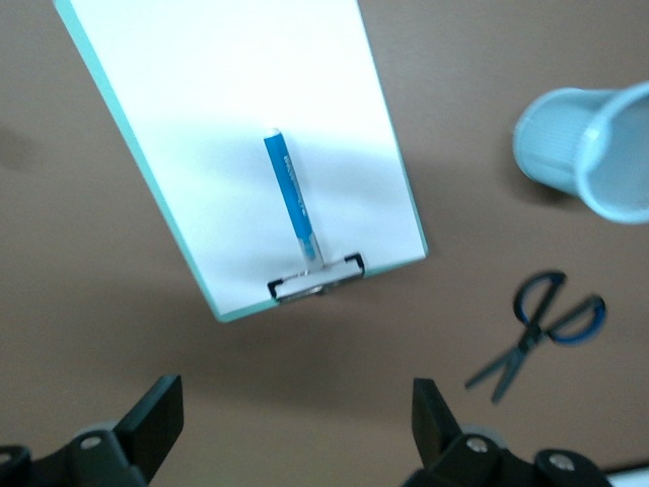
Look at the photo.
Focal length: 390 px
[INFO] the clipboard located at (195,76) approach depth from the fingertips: 182 millimeters.
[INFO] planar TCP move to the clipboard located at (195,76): Left 96 millimeters and up 180 millimeters.
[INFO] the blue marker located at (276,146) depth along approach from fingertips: 185 millimeters.
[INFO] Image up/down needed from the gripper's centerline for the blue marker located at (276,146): Up.
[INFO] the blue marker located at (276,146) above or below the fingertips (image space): Above.
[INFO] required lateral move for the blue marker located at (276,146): Left.
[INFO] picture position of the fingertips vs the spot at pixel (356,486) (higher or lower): Higher.
